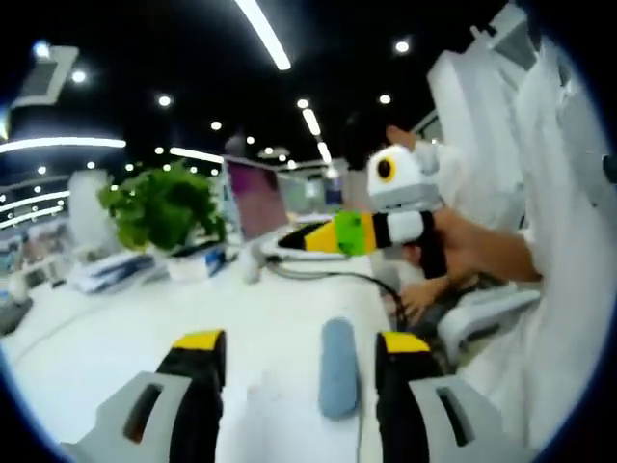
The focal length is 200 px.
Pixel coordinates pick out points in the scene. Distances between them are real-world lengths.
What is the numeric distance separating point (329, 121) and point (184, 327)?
4.96 meters

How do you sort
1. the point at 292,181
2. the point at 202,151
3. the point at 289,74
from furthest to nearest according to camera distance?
the point at 292,181 → the point at 202,151 → the point at 289,74

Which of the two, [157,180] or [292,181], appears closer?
[157,180]

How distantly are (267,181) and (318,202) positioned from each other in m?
5.05

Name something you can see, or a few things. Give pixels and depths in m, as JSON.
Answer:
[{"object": "blue-grey punch handle", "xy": [337, 367], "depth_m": 0.099}]

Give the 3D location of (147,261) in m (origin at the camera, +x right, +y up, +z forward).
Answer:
(-0.455, -0.067, 0.448)

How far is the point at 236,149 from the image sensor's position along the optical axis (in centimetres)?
171.5

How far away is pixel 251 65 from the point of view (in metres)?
2.06

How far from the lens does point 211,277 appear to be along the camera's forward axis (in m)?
0.39

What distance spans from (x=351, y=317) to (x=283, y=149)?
5609 millimetres

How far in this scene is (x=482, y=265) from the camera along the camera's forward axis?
0.601 ft

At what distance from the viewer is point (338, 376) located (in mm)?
95

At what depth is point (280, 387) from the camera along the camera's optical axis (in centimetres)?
13.1

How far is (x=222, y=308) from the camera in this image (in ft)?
0.87

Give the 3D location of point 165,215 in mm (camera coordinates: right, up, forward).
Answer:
(-290, 45, 341)

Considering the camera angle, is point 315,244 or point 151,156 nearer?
point 315,244

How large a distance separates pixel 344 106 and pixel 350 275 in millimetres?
4335

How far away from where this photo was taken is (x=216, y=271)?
1.390 ft
